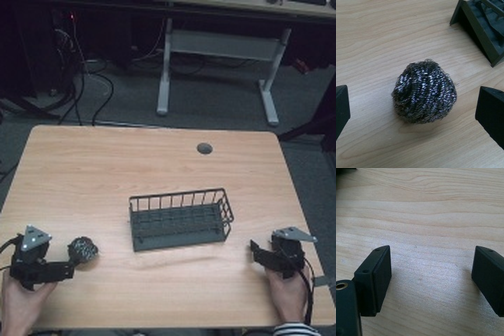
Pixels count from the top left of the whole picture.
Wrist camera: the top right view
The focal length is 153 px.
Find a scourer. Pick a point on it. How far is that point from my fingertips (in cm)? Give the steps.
Where the fingertips would meet: at (411, 94), depth ~ 11.4 cm
Scourer: at (423, 92), depth ~ 12.3 cm
Forward = object depth - fingertip depth = 12.3 - 11.4 = 0.9 cm
Right of the fingertips ~ 1.1 cm
Down from the fingertips ~ -0.1 cm
Straight-line distance = sqrt(forward**2 + right**2 + down**2) = sqrt(0.9**2 + 1.1**2 + (-0.1)**2) = 1.4 cm
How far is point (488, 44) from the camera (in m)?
0.199
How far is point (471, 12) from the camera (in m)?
0.201
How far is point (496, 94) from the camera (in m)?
0.082
